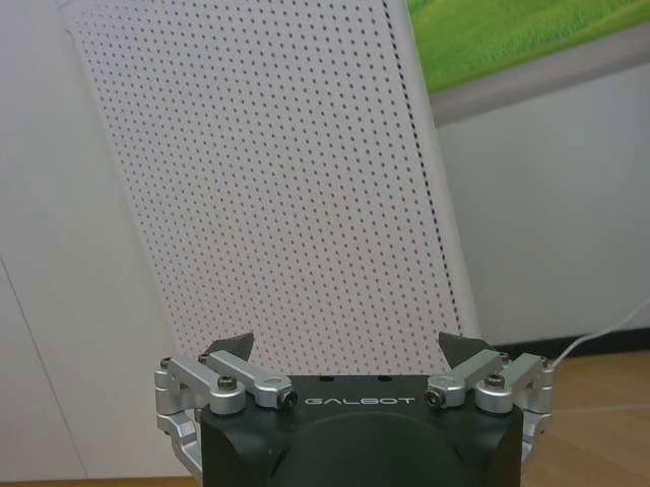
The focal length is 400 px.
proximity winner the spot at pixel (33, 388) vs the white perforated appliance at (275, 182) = white perforated appliance at (275, 182)
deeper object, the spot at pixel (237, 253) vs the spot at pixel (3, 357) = spot at pixel (3, 357)
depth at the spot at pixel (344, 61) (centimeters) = 56.9
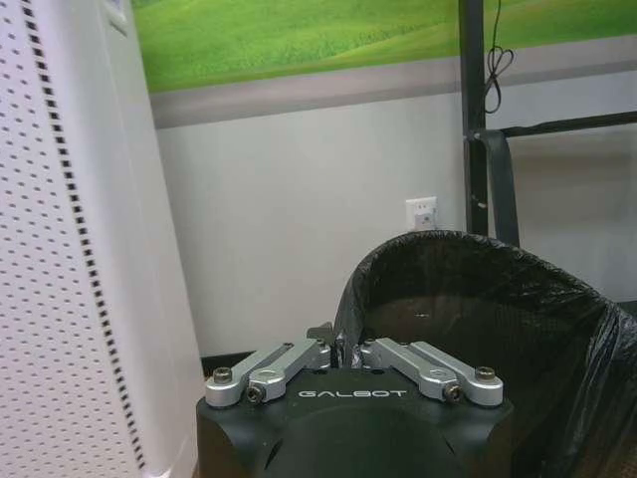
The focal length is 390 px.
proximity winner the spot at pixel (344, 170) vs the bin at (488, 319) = bin at (488, 319)
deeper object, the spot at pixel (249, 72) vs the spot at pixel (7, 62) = spot at pixel (249, 72)
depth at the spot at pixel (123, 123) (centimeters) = 59.2
